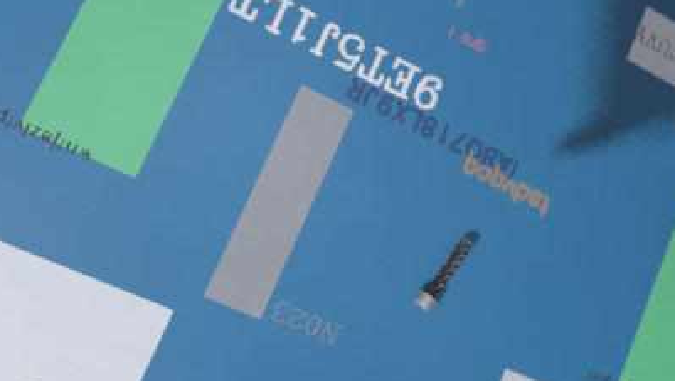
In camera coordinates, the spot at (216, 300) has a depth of 22.8 centimeters.
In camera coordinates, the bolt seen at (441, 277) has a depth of 23.9 centimeters.
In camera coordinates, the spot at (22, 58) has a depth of 21.4 centimeters.
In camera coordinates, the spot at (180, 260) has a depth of 22.5 centimeters.
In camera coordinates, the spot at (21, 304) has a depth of 21.5 centimeters.
